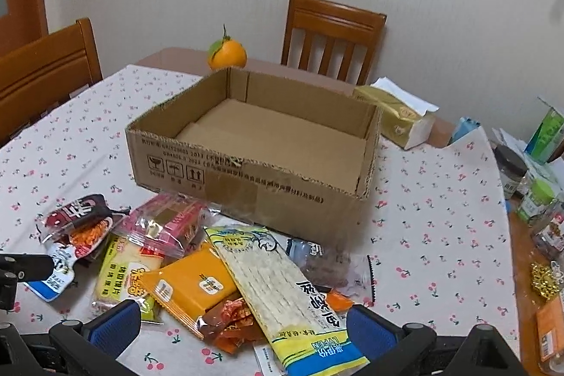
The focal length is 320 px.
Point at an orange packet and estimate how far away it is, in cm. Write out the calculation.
Position in the image: (191, 284)
Edge pixels: (166, 310), (225, 267)
Apparent size = sqrt((225 - 166)^2 + (310 - 267)^2) = 73 px
True size: about 6.1 cm
Distance = focal length * true size / apparent size = 320 * 6.1 / 73 = 26.7 cm
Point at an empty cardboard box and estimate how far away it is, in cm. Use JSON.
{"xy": [247, 177], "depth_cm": 29.5}
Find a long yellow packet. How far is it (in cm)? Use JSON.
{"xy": [290, 297], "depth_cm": 24.1}
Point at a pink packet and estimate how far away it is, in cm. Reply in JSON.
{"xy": [166, 224], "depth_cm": 28.5}
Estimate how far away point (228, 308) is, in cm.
24.0
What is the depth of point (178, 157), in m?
0.311
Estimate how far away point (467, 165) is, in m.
0.450
